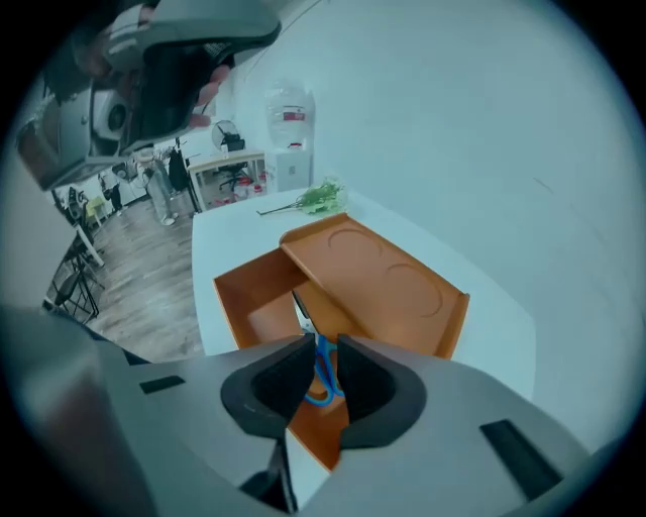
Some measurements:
**Question:** What is the depth value of the orange container at <379, 278>?
**Answer:** roughly 0.186 m

**Question:** The spot at <383, 161> is less than 1.2 m from camera, true?
**Answer:** yep

**Question:** What's the camera's distance to the spot at <255, 186>?
**Answer:** roughly 1.345 m

**Question:** how far between the orange container at <379, 278> and the spot at <271, 167>
**Answer:** roughly 1.248 m

**Question:** Length of the straight line joining the spot at <255, 186> and the spot at <306, 175>?
**Answer:** roughly 0.561 m

**Question:** Need depth of the spot at <186, 286> from the camera.
**Answer:** roughly 1.015 m

**Question:** I want to know how far the spot at <210, 322> is from the camera.
**Answer:** roughly 0.188 m

**Question:** From the viewpoint of this shot, is the spot at <306, 175> under 0.77 m away?
**Answer:** nope

